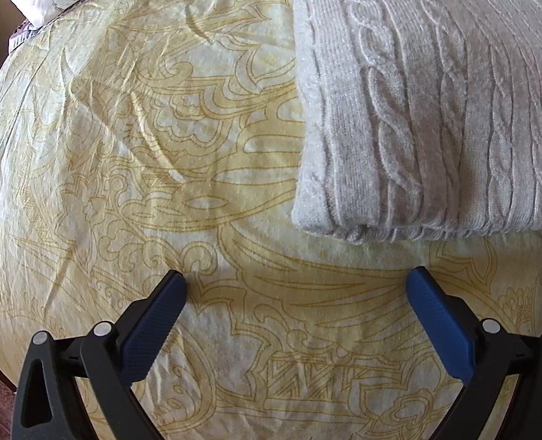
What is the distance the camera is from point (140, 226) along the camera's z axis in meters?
0.118

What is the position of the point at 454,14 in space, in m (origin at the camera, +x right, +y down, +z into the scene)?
(0.070, -0.079, 0.059)

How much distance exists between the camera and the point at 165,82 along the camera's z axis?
127mm

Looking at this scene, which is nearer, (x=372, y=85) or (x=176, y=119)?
(x=372, y=85)

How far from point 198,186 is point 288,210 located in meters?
0.042

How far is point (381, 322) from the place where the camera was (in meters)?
0.101

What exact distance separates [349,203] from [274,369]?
0.265ft

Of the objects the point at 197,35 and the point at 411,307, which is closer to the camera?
the point at 411,307

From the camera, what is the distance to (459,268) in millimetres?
100

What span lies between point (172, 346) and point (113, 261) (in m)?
0.051

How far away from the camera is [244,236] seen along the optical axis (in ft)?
0.366

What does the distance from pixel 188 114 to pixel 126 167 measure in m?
0.043

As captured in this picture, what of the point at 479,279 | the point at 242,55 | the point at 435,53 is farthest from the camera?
the point at 242,55

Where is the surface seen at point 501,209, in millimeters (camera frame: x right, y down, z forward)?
(90, -2, 74)

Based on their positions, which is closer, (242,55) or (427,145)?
(427,145)

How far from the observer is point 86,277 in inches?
4.62

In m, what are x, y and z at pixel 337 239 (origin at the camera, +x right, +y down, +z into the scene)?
(0.028, 0.008, 0.107)

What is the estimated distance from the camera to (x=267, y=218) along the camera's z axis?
0.112m

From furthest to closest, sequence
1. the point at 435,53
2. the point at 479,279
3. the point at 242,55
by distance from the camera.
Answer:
the point at 242,55
the point at 479,279
the point at 435,53

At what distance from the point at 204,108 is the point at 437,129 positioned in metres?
0.106

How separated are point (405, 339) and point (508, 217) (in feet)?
0.228

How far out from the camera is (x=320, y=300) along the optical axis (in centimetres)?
10.5

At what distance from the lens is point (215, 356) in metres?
0.107
